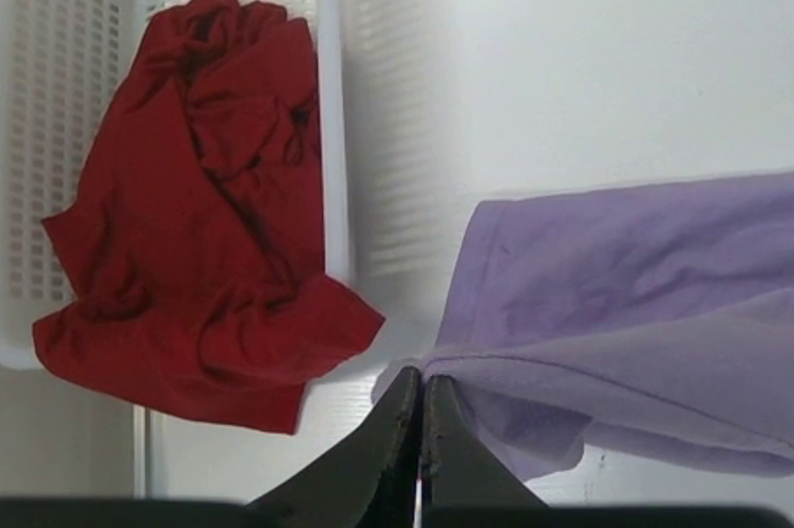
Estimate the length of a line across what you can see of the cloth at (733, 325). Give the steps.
Actual span ≈ 17.8 cm
Edge pixels: (715, 469), (753, 176)
Apparent span = √((753 - 715)² + (469 - 176)²) = 295 px
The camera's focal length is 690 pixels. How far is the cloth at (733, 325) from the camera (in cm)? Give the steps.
Depth = focal length × actual span / apparent span = 690 × 17.8 / 295 = 41.6 cm
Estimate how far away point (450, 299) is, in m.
0.460
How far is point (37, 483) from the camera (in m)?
0.473
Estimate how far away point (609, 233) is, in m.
0.426
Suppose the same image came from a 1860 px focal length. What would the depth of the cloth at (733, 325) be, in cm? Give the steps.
Depth = focal length × actual span / apparent span = 1860 × 17.8 / 295 = 112.2 cm
